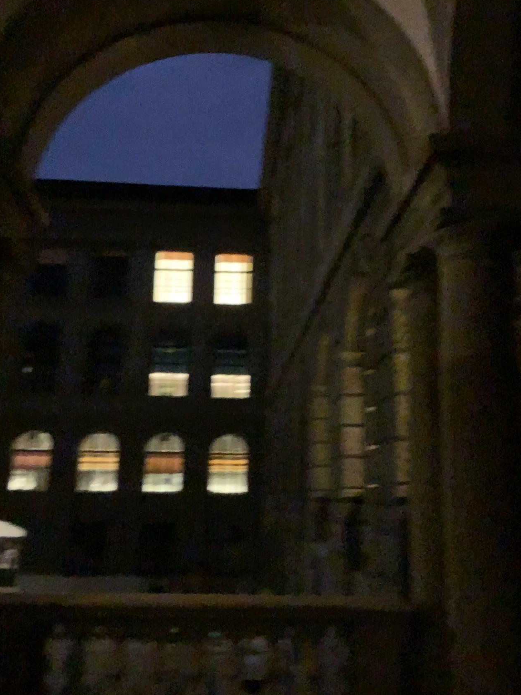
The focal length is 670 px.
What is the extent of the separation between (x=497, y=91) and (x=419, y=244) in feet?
3.11

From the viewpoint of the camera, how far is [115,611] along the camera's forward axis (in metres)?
3.80

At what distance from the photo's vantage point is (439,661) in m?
3.75

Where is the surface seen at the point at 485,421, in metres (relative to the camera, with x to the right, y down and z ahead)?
(1.16, 0.38, 3.43)

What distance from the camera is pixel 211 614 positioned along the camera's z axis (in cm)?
382

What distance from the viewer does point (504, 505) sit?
3328mm

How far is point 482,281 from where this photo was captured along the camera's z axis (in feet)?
12.0

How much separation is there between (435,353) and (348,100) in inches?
88.2

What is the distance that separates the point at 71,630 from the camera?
380 cm

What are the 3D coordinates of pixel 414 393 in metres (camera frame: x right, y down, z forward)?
(0.97, 0.29, 4.22)

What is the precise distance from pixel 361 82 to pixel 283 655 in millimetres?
3725

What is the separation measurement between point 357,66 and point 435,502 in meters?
2.87

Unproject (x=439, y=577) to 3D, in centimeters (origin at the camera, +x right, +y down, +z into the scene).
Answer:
(101, 130, 377)

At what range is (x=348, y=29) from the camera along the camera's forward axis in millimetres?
4214

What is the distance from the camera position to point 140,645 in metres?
3.83

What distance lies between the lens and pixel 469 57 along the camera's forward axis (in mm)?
3753
